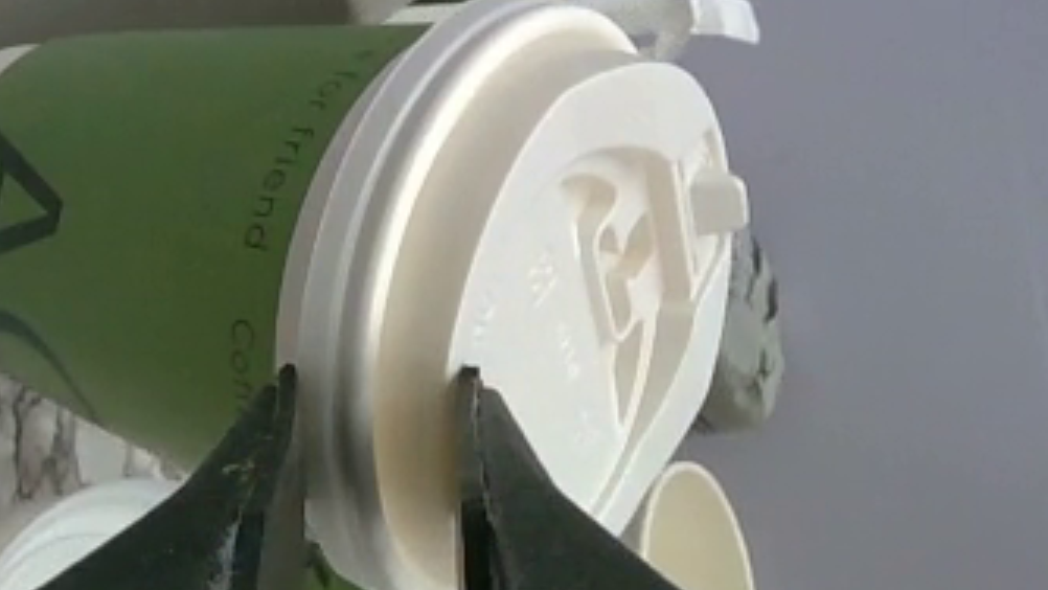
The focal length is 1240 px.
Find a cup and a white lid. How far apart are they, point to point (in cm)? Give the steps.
Cup: at (155, 218), depth ≈ 16.8 cm
White lid: at (525, 199), depth ≈ 15.0 cm
Offset in the image plane ≈ 4.9 cm
Depth offset = 16.8 − 15.0 = 1.8 cm
Distance = √(offset in the image plane² + depth offset²) = √(4.9² + 1.8²) = 5.2 cm
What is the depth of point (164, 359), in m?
0.17
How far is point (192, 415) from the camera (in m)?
0.17
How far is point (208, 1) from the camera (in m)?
0.27
